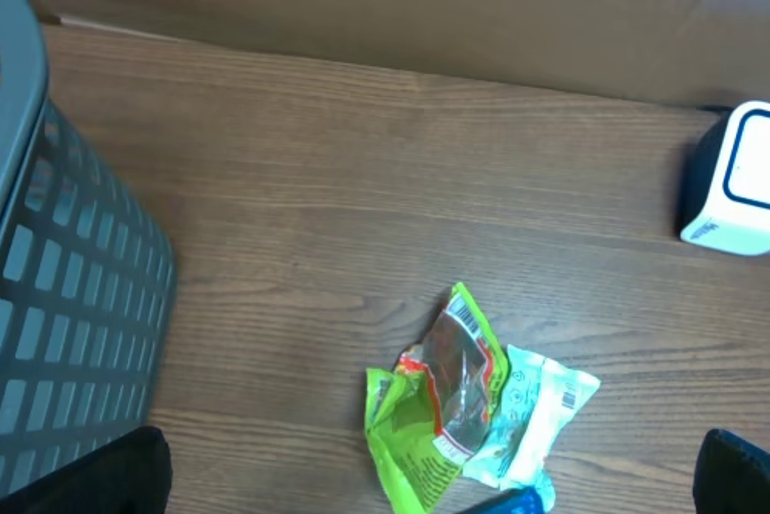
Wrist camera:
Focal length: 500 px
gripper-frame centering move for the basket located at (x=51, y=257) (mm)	left: 203, then down: 35
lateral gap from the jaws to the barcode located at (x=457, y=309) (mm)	right: 26
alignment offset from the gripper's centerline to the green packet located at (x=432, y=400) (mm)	right: 5, then down: 196
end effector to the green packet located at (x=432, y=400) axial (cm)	25.3
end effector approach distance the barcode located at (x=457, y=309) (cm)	30.5
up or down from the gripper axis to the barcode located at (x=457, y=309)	down
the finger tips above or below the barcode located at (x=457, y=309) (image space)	below
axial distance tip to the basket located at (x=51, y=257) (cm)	17.5
